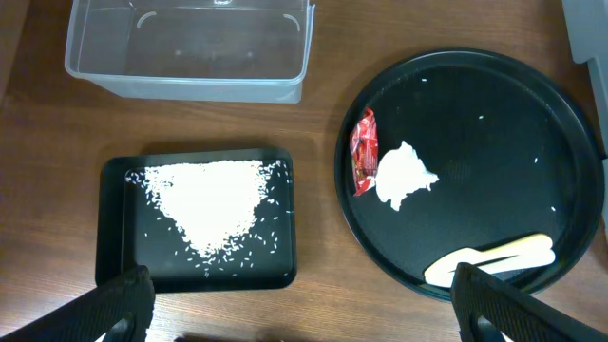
How far off is the spot at pixel (116,237) from whoever took this picture (centimetres)? Leave out the unit.
Answer: 43.6
From where the camera stands, is the spot at pixel (201,81) or the spot at pixel (334,100) closer?
Answer: spot at pixel (201,81)
Let me know the depth of the spot at pixel (515,102). Measure in centimetres. Leave out the unit.
Answer: 45.5
From this vantage point, how far off is the spot at pixel (87,230) (centimetres)? Leave out the unit.
Answer: 45.3
Say whether the spot at pixel (414,276) is located less than 70 cm from the camera that shot this. Reply YES or NO.
Answer: YES.
From the camera, how far is the spot at pixel (97,131) (centimetres)? Leave out the unit.
Answer: 47.8
Determine the distance from the spot at pixel (515,102) to the spot at pixel (97,131). Measure in centimetres. Leave out the unit.
Answer: 64.0
